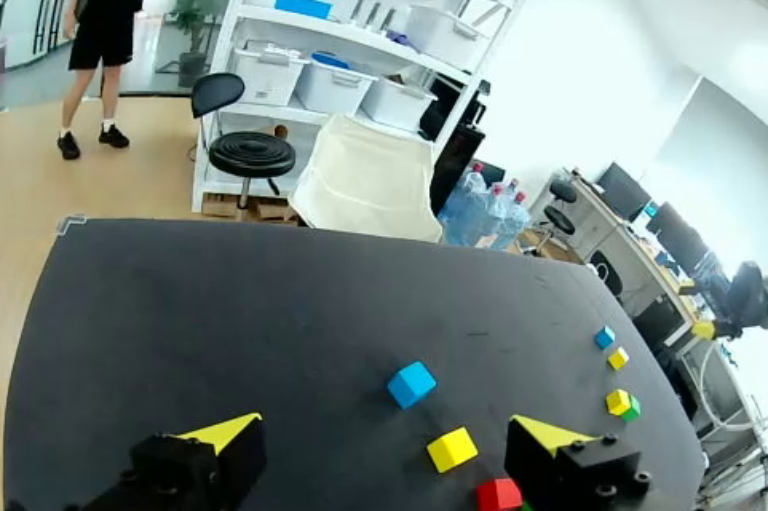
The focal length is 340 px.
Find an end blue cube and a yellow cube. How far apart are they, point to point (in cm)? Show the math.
End blue cube: at (412, 382), depth ≈ 31.1 cm
Yellow cube: at (452, 449), depth ≈ 27.6 cm
Gap in the image plane ≈ 6.6 cm
Depth gap = 31.1 − 27.6 = 3.5 cm
Total distance = √(gap in the image plane² + depth gap²) = √(6.6² + 3.5²) = 7.5 cm
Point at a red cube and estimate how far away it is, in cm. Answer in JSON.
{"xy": [498, 497], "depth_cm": 25.6}
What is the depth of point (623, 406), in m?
0.434
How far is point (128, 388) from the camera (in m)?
0.213
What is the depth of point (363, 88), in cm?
123.9
